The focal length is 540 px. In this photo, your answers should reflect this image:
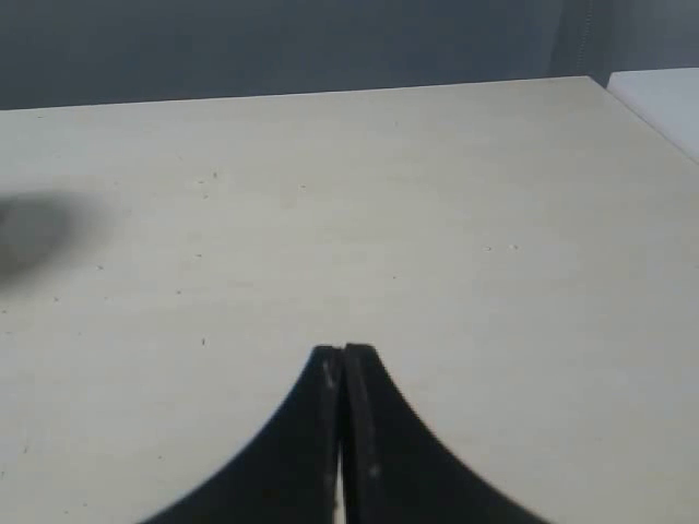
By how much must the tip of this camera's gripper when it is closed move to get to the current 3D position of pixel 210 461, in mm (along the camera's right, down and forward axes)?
(-69, 80, 155)

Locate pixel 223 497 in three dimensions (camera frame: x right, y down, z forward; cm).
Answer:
(-1.4, 3.0, 6.3)

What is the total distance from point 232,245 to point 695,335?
12.55 inches

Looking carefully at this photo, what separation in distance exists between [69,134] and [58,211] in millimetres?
149

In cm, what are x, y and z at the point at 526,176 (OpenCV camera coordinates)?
(16.1, -5.7, 48.5)

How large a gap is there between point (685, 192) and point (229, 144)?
0.415 metres

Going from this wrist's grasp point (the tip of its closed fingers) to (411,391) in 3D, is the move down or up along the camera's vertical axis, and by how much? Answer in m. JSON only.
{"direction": "down", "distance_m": 0.054}

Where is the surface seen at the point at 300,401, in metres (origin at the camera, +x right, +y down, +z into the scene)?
(-0.008, 0.027, 0.090)

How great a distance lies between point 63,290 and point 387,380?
13.66 inches

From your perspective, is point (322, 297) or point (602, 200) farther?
point (602, 200)

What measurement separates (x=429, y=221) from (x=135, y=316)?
23.0 centimetres

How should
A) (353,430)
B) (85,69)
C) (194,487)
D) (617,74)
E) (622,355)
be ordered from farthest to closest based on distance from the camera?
1. (85,69)
2. (617,74)
3. (622,355)
4. (194,487)
5. (353,430)

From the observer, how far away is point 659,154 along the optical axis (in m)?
0.509

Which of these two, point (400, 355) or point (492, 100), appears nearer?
point (400, 355)

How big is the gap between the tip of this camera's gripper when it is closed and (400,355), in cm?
21.2

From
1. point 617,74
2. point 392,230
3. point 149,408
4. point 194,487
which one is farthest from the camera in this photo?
point 617,74

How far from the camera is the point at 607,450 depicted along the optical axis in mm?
277

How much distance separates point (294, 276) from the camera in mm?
385

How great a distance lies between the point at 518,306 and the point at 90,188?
376 millimetres

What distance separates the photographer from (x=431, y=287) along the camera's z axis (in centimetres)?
37.3

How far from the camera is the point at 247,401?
30.3 centimetres

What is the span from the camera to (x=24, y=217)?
450 mm

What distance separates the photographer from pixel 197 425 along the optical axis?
0.292 meters

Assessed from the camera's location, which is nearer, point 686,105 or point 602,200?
point 602,200

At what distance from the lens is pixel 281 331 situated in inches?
13.54

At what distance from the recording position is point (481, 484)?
6.9 cm

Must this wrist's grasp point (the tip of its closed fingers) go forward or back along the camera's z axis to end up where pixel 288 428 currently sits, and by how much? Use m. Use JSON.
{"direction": "back", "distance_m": 0.039}
